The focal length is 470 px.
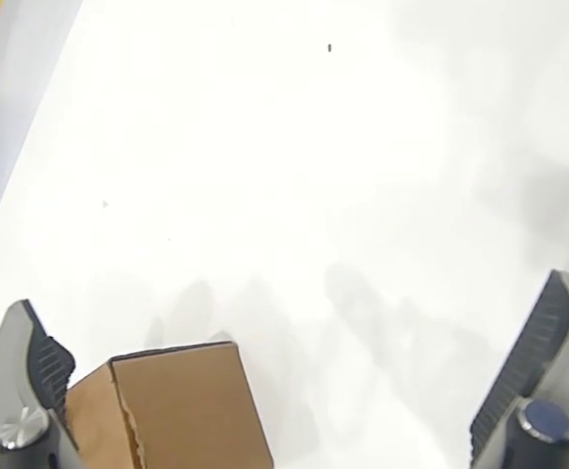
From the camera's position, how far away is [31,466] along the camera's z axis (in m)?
0.071

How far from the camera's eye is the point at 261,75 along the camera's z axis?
27.4cm

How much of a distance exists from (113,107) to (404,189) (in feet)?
0.928

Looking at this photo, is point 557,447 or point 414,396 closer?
point 557,447

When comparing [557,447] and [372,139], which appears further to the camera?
[372,139]

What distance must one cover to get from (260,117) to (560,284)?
208 millimetres

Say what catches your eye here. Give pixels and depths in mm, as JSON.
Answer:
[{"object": "carton", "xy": [171, 434], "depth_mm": 228}]

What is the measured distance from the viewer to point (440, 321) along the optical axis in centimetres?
19.7

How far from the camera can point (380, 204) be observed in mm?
219

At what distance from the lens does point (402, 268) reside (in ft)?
0.688

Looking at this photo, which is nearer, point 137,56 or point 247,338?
point 247,338

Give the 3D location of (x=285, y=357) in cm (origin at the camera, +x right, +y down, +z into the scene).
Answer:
(0.3, 6.8, 25.6)

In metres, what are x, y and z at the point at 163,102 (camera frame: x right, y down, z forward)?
(-0.085, -0.095, 0.345)

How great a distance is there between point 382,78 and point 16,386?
0.193 m

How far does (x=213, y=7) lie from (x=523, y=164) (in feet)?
0.709

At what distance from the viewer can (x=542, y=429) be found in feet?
0.228

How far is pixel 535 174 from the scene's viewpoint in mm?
175

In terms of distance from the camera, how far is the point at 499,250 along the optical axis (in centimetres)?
18.2
